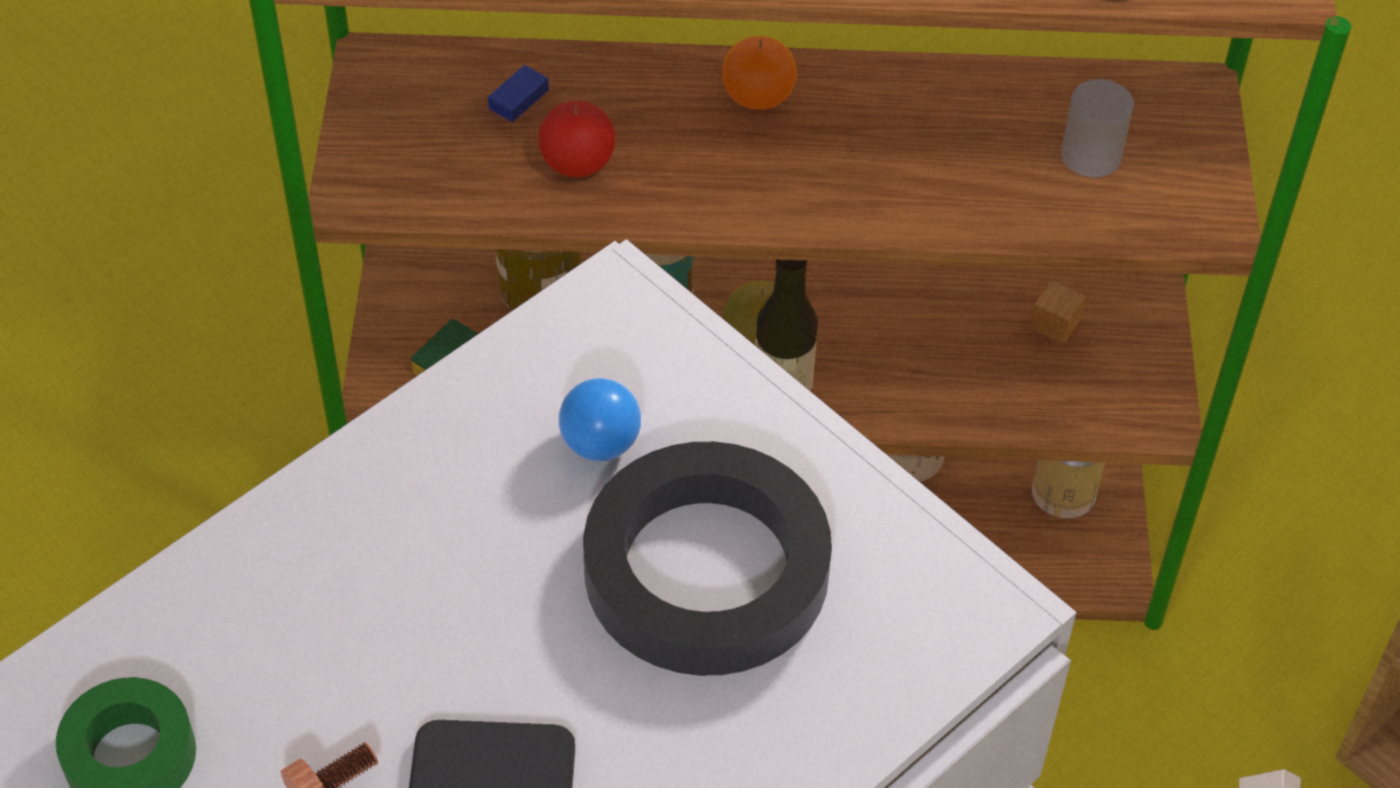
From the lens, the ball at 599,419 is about 1.122 metres away.
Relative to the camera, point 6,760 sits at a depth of 1.048 metres.
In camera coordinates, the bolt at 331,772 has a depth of 1.025 metres.
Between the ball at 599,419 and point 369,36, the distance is 1.303 metres.
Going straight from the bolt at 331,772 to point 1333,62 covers 1.236 metres.
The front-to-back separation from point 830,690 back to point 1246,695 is 1.535 metres.
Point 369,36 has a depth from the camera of 2.342 metres.
